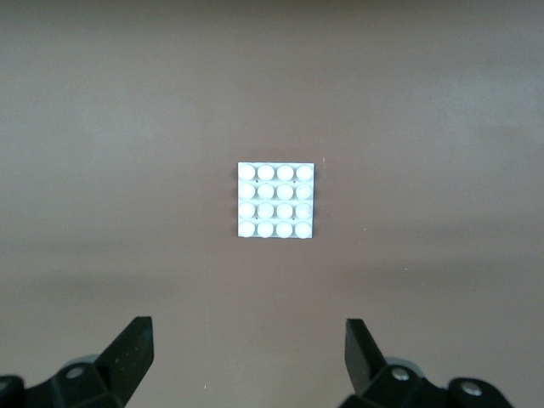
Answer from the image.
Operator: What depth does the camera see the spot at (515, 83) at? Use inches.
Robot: It's about 20.8 in away.
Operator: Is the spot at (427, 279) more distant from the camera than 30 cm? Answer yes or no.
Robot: Yes.
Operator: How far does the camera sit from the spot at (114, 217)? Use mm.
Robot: About 583 mm.
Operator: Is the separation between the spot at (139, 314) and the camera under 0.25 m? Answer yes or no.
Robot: No.
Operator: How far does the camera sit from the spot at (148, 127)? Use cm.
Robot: Its depth is about 56.1 cm.
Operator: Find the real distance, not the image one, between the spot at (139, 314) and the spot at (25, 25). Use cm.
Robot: Looks like 53.3 cm.
